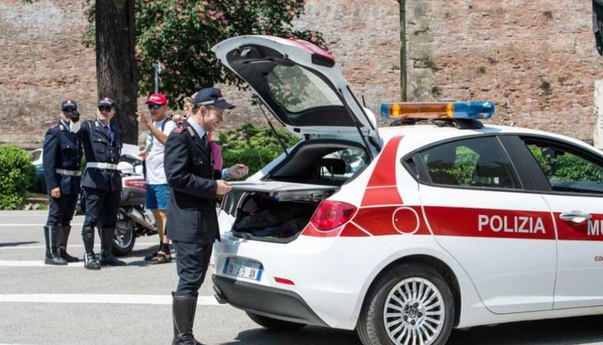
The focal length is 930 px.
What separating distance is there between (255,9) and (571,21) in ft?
47.1

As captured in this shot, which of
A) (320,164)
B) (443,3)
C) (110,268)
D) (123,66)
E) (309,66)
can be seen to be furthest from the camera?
(443,3)

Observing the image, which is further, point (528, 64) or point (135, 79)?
point (528, 64)

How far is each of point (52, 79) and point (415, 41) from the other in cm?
1353

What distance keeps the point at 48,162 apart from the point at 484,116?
19.3 feet

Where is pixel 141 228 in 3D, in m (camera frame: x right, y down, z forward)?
(-2.08, 0.72, 12.04)

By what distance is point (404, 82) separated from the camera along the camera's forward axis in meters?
23.4

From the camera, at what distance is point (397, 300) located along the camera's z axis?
600cm

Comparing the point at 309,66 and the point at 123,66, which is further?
the point at 123,66

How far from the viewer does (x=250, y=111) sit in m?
33.2

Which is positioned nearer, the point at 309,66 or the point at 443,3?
the point at 309,66

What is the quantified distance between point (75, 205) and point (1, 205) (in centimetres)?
1058

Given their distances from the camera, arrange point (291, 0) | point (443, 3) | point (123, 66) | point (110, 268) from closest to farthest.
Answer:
point (110, 268), point (123, 66), point (291, 0), point (443, 3)

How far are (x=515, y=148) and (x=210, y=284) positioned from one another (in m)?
3.96

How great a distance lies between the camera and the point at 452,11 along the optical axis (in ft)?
109

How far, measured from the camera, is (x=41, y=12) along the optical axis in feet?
113

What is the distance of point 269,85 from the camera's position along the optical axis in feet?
23.2

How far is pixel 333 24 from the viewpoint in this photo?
33.0 meters

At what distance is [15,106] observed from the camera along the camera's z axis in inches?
1369

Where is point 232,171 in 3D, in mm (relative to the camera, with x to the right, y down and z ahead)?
(-511, -8, 6836)

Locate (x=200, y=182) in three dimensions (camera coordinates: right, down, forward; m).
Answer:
(-0.66, 0.07, 6.11)

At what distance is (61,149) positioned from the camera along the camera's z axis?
10773mm

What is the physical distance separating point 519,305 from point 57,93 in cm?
3048
